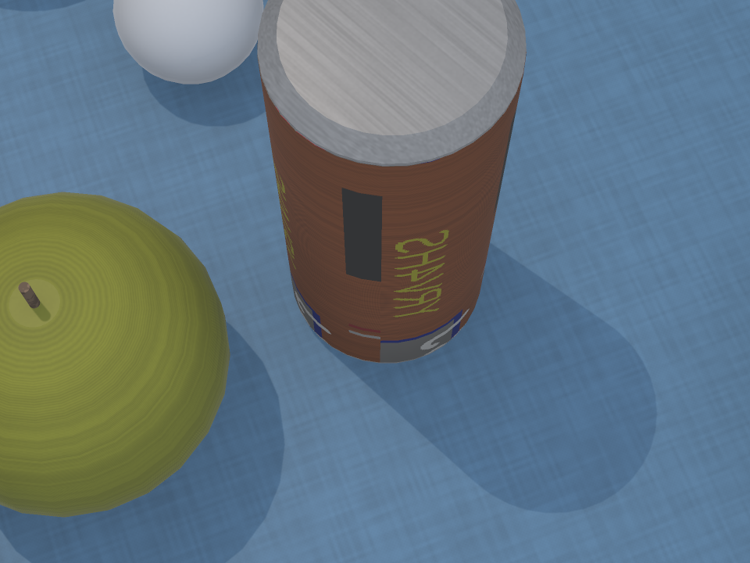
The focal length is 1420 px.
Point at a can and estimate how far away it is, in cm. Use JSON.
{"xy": [389, 160], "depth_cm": 27.0}
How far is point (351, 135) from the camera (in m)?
0.269
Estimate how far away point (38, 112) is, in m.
0.420
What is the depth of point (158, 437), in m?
0.330
